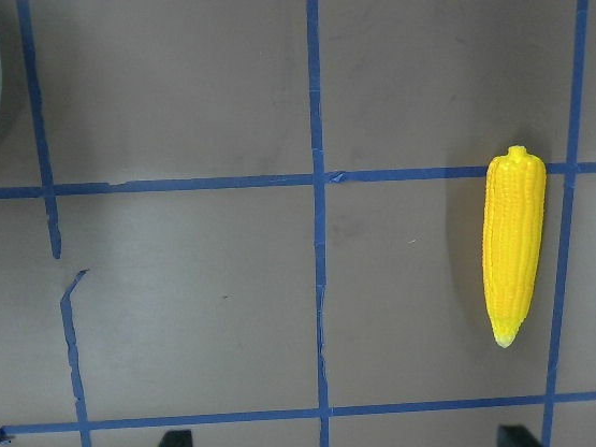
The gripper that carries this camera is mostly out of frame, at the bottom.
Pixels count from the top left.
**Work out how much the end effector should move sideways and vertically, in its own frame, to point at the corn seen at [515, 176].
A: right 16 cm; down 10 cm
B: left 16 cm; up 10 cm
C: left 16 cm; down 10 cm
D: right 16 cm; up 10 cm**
D

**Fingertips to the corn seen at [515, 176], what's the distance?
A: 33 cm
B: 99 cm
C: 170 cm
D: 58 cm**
A

